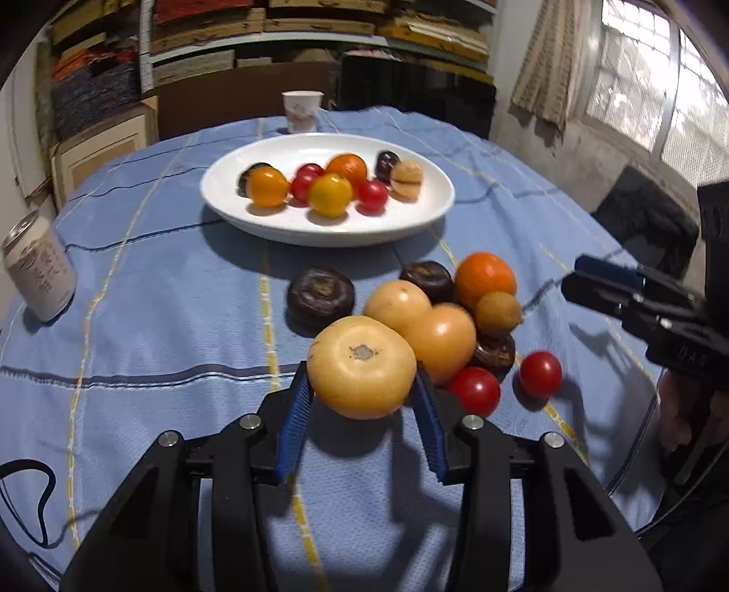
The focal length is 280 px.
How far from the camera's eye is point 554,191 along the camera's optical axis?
39.1 cm

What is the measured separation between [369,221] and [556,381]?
194mm

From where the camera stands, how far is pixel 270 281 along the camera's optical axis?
19.4 centimetres

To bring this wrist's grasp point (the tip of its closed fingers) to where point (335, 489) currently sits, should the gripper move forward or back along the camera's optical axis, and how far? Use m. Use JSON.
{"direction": "back", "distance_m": 0.022}

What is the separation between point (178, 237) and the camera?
0.22 metres

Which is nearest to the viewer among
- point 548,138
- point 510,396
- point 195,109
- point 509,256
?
point 510,396

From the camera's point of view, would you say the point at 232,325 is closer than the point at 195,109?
Yes

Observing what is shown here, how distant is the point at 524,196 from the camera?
360 millimetres

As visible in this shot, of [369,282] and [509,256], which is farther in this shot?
[509,256]

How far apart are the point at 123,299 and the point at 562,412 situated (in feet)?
1.08

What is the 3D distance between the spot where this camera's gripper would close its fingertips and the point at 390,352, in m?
0.04

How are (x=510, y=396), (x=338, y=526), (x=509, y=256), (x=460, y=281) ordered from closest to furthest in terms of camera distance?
1. (x=338, y=526)
2. (x=510, y=396)
3. (x=460, y=281)
4. (x=509, y=256)

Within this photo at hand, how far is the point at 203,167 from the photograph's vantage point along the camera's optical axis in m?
0.33

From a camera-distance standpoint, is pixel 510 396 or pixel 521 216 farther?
pixel 521 216

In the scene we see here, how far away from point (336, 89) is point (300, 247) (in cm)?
128.5

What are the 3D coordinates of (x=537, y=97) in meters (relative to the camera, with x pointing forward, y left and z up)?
(0.979, -0.954, 1.093)

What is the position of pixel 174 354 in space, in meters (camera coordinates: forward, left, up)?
(0.143, 0.114, -0.033)

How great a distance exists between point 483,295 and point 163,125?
1.40 m

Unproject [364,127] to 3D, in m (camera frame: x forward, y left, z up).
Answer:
(0.511, -0.009, 0.364)

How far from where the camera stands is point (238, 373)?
0.469 ft

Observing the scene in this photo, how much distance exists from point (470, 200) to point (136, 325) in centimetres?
37.1

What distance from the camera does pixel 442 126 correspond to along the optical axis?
1.906ft

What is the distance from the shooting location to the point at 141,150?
16.71 inches

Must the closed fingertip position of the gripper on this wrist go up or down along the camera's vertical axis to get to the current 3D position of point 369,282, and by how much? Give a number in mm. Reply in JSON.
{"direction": "up", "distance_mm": 48}

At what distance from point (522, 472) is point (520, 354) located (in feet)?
0.42

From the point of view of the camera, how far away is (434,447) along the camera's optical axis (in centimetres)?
7.2

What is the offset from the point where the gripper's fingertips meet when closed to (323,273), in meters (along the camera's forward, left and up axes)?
(0.043, 0.023, 0.052)
